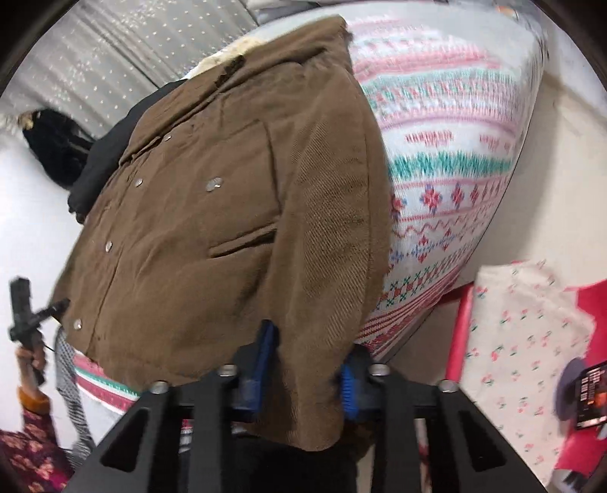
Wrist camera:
What is the true 3D distance from the jacket @ <227, 212> to the bed @ <448, 182>? (in millimeters) Just the number.

148

So how far away from us is the point at <156, 297> in this picture? (in millimeters) Just the number.

142

Which is closer to where the photo was taken from, the jacket @ <227, 212> or the point at <307, 375>?

point at <307, 375>

